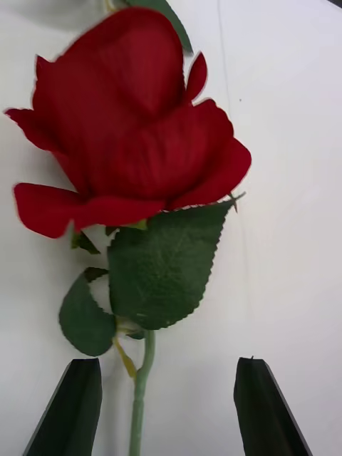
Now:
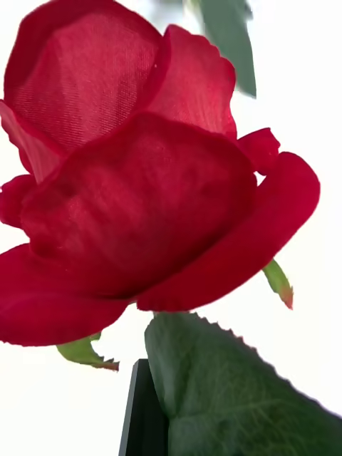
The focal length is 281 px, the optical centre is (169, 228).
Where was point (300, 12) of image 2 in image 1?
[245, 65]
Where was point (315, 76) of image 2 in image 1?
[257, 135]
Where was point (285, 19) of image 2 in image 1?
[229, 65]
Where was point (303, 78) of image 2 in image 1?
[244, 133]
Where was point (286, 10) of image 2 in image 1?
[231, 57]
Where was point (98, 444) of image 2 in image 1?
out of view
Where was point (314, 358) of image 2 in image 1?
out of view
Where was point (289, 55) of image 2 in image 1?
[230, 103]
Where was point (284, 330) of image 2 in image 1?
out of view
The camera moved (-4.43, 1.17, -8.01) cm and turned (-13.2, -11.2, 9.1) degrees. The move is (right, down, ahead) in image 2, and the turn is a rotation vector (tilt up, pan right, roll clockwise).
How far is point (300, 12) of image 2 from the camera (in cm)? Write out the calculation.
Same point in image 1: (245, 65)
Lens distortion: too large to triangulate
Depth ~ 24.5 cm
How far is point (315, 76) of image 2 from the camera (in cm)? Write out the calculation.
Same point in image 1: (257, 135)
Lens distortion: small
Corrected for the turn = (257, 135) rotated by (13.2, 11.2, -9.1) degrees = (312, 22)
Shift in y = 22 - 76 = -54 px
Pixels from centre = 22 - 228 = -206 px
Depth = (focal length * move down - pixels from centre * move ahead) / shift = (281 * 1.17 - (-206) * (-8.01)) / (-54) = (328.77 - 1650.06) / (-54) = -1321.29 / (-54) = 24.5 cm
